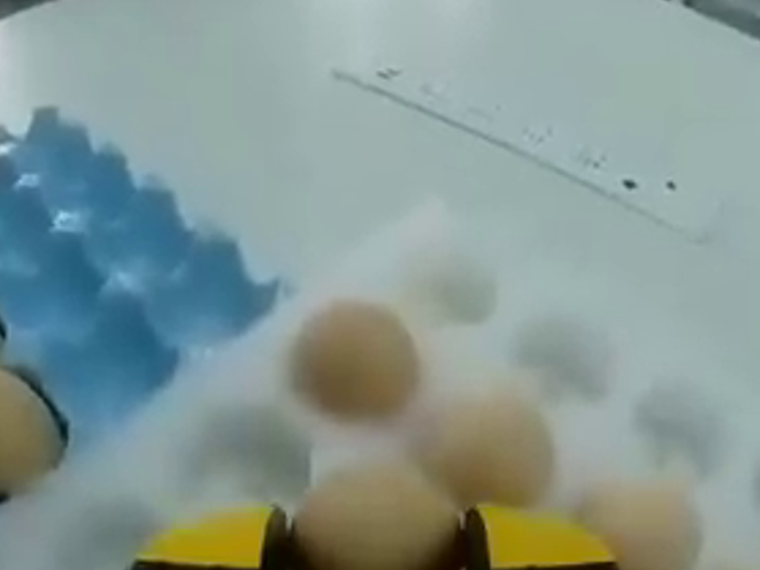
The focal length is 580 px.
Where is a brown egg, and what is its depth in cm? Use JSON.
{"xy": [352, 361], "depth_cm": 17.7}
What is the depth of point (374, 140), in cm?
36.3
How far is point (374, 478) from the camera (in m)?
0.11
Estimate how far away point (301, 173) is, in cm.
33.2
